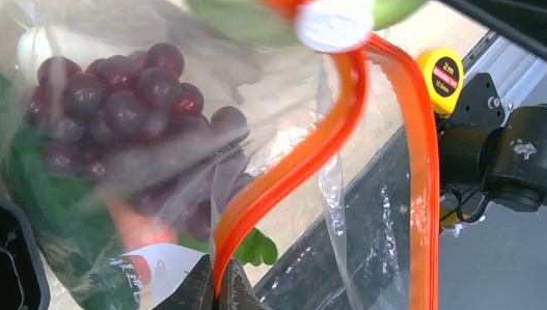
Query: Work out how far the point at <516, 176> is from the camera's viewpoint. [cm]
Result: 38.1
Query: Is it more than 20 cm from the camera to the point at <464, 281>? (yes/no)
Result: Yes.
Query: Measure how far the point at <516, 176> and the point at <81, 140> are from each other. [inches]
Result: 13.3
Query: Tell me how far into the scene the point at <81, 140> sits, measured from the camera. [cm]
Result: 22.5
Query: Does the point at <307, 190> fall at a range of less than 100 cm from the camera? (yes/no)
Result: Yes.
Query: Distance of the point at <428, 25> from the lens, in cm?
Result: 47.6
